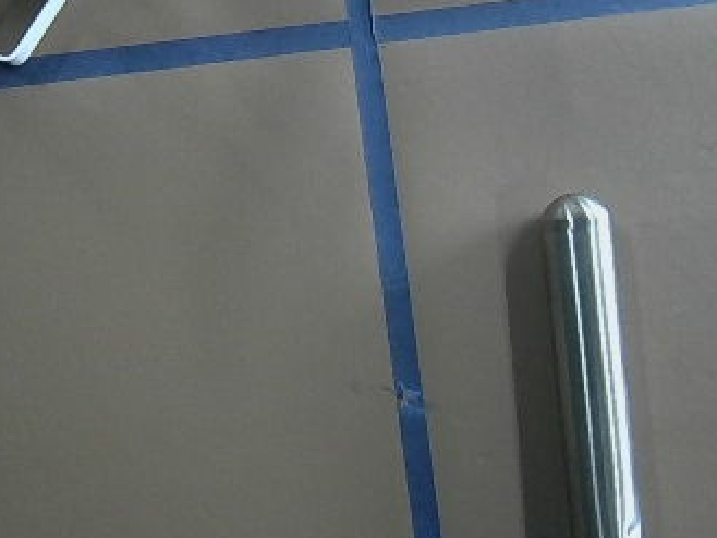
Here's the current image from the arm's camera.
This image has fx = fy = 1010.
[request] Depth to the steel muddler at (602, 445), please. In centimeters, please. Return JSON.
[reply] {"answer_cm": 35.8}
[request] I need to know: is the point at (458, 242) over 68cm from the camera? Return JSON.
[reply] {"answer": false}
[request] The point at (166, 288) is how far from the camera (centimeters)? Return JSON.
[reply] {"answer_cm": 35.6}
[request] Quick check: how far is the point at (667, 512) from the point at (201, 288) (centimeters)? Return JSON.
[reply] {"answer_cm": 18.8}
[request] What's the z-distance of the point at (201, 288) from the camera (centimeters)? Return JSON.
[reply] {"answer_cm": 35.7}
[request] I'd like the distance from the camera to the point at (49, 495). In centimeters, please. Return JSON.
[reply] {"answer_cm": 35.6}
[request] Guess how far the point at (410, 360) is from the lens. In centimeters, please. Return JSON.
[reply] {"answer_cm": 36.6}
[request] The point at (458, 242) is how far from the steel muddler at (602, 445) (centimeters)? Return JSON.
[reply] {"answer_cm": 8.6}
